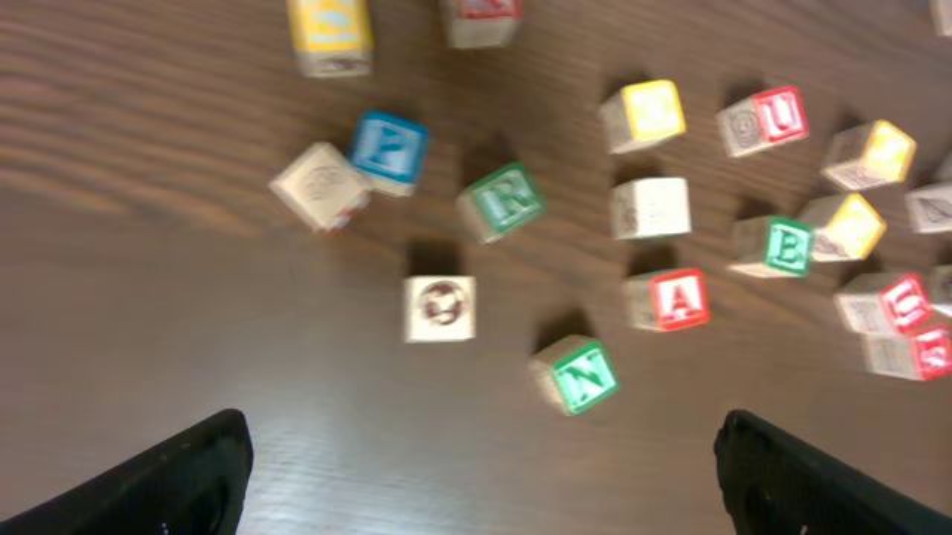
Operator: For someone facing the camera, would it be right to tell them the cow cube located at x=841, y=216 is on their right compared to the small wooden letter cube located at x=322, y=187?
Robot: no
Operator: Would the small wooden letter cube located at x=322, y=187 be right of centre in a horizontally flipped copy of this image?
Robot: yes
